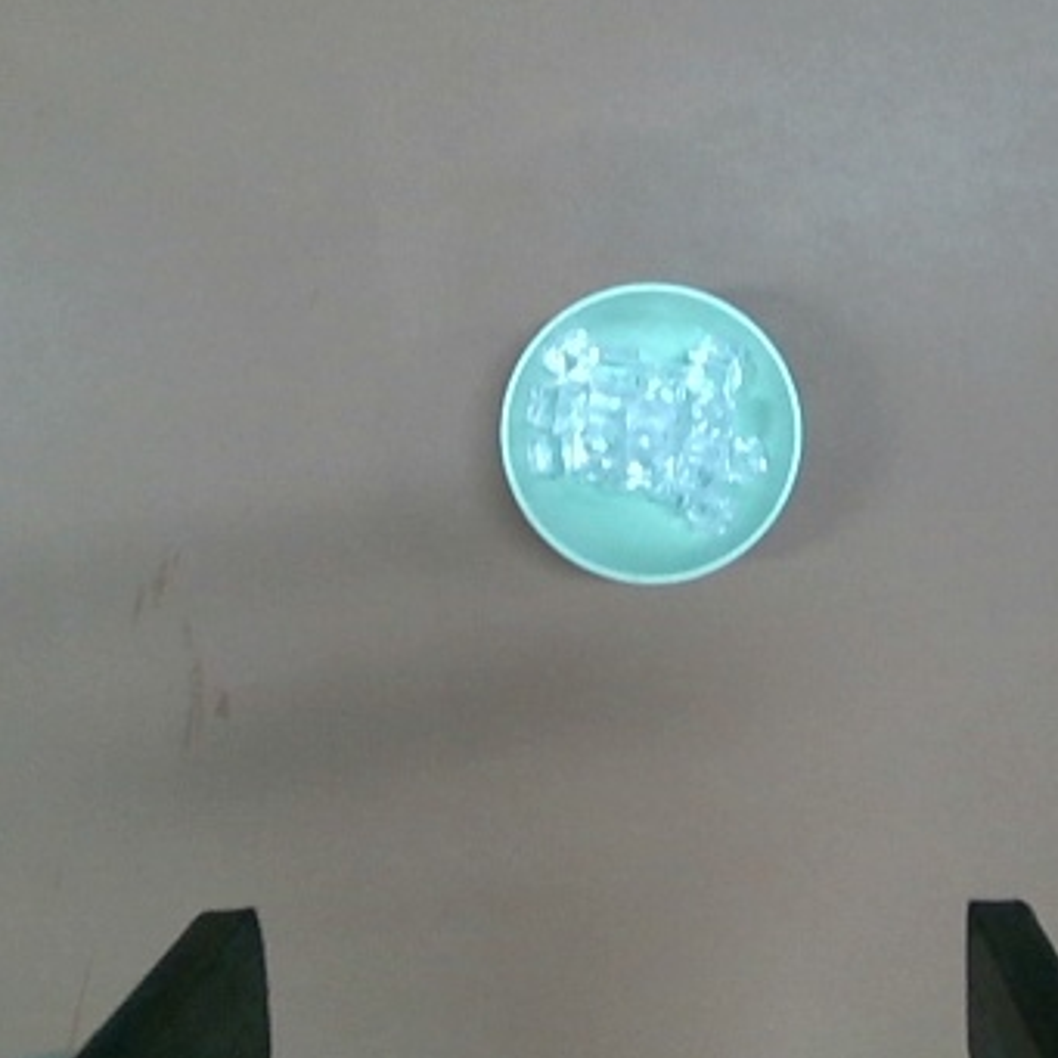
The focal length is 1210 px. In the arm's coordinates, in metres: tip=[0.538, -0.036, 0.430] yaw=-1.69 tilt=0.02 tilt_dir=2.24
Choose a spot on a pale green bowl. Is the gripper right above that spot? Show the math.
Pale green bowl: at (622, 538)
Going straight down, the gripper lands at: (679, 499)
Gap right in the image ≈ -0.027 m
Gap up in the image ≈ -0.017 m
Image right, in the arm's axes = (cos(yaw), sin(yaw)) = (cos(-1.69), sin(-1.69)) = (-0.119, -0.993)
Image up, in the arm's axes = (-sin(yaw), cos(yaw)) = (0.993, -0.119)
Move = gap right * image right + gap up * image up = -0.027 * (-0.119, -0.993) + (-0.017) * (0.993, -0.119) = (-0.014, 0.029) m
Target = tip + move = (0.538, -0.036) + (-0.014, 0.029) = (0.524, -0.007) m
Length of the move = sqrt((-0.014)^2 + 0.029^2) = 0.032 m
Lined up (within 0.02 m)? 0.032 >= 0.02, so no
